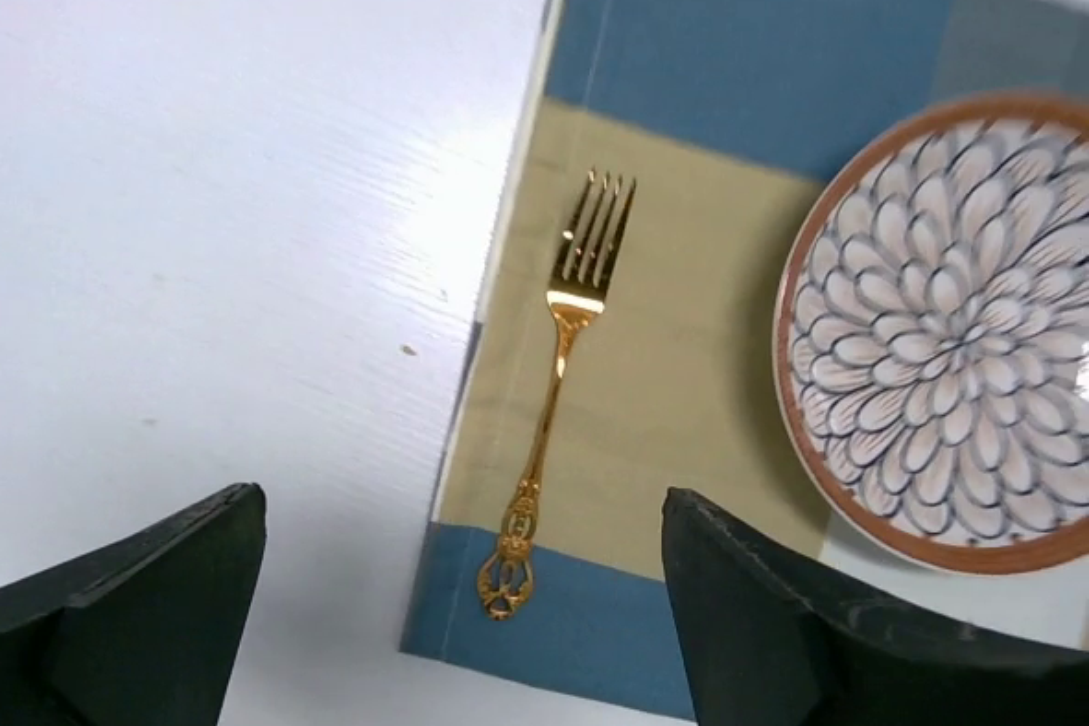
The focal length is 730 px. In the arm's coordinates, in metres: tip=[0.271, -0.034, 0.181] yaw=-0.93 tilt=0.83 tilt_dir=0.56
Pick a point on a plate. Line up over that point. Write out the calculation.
Plate: pixel (931, 321)
Going straight down, the gripper lands at: (444, 434)
Offset right in the picture ≈ 0.226 m
Offset up in the picture ≈ 0.052 m
Picture right, in the arm's axes = (cos(yaw), sin(yaw)) = (cos(-0.93), sin(-0.93)) = (0.598, -0.802)
Picture up, in the arm's axes = (-sin(yaw), cos(yaw)) = (0.802, 0.598)
Move = offset right × picture right + offset up × picture up = 0.226 × (0.598, -0.802) + 0.052 × (0.802, 0.598) = (0.177, -0.150) m
Target = tip + move = (0.271, -0.034) + (0.177, -0.150) = (0.448, -0.184) m
Distance to move = √(0.177² + (-0.150)²) = 0.232 m
Lined up to begin with (within 0.02 m)? 0.232 ≥ 0.02, so no
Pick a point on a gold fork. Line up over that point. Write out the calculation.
Gold fork: pixel (583, 268)
Going straight down, the gripper lands at: (444, 434)
Offset right in the picture ≈ 0.063 m
Offset up in the picture ≈ 0.076 m
Picture right, in the arm's axes = (cos(yaw), sin(yaw)) = (cos(-0.93), sin(-0.93)) = (0.598, -0.802)
Picture up, in the arm's axes = (-sin(yaw), cos(yaw)) = (0.802, 0.598)
Move = offset right × picture right + offset up × picture up = 0.063 × (0.598, -0.802) + 0.076 × (0.802, 0.598) = (0.099, -0.005) m
Target = tip + move = (0.271, -0.034) + (0.099, -0.005) = (0.370, -0.039) m
Distance to move = √(0.099² + (-0.005)²) = 0.099 m
Lined up to begin with (within 0.02 m)? 0.099 ≥ 0.02, so no
